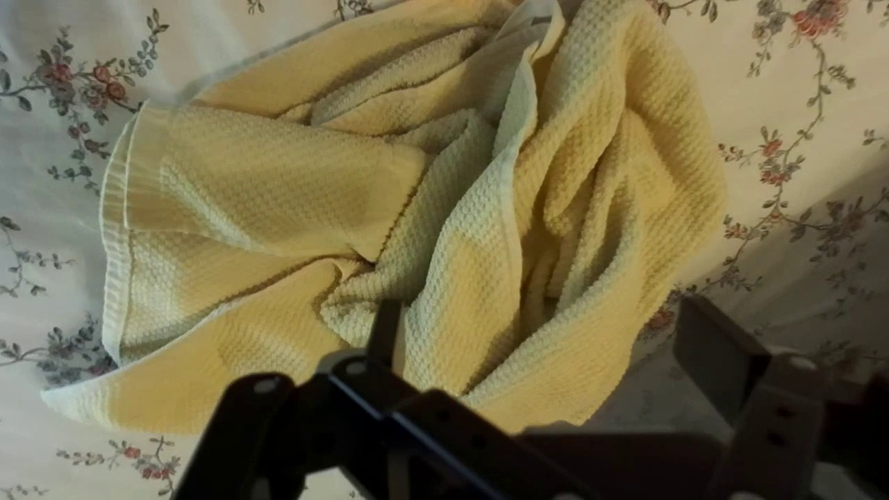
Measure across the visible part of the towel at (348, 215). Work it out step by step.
True size ≈ 34.6 cm
Opposite edges: (101, 216), (720, 215)
Size in pixels = sqrt((720 - 101)^2 + (216 - 215)^2) = 619 px
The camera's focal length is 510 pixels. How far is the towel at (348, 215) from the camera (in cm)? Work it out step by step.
Distance = focal length * true size / size in pixels = 510 * 34.6 / 619 = 28.5 cm
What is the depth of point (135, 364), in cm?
30.5
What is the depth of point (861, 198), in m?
0.41
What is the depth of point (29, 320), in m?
0.36
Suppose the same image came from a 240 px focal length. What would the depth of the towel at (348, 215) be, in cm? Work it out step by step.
Distance = focal length * true size / size in pixels = 240 * 34.6 / 619 = 13.4 cm
